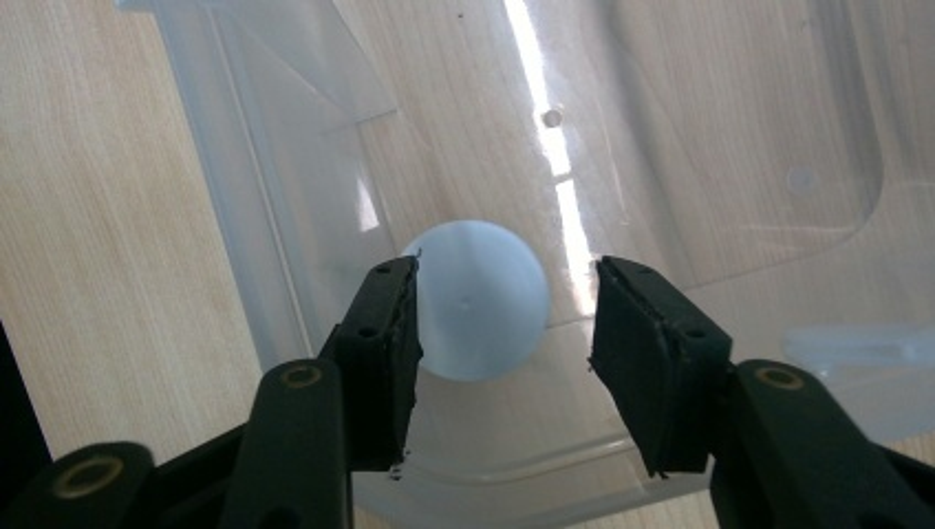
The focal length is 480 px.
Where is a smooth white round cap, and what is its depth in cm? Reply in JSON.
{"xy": [481, 283], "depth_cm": 17.0}
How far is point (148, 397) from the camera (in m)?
0.182
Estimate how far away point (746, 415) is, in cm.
6.3
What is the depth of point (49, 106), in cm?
17.5
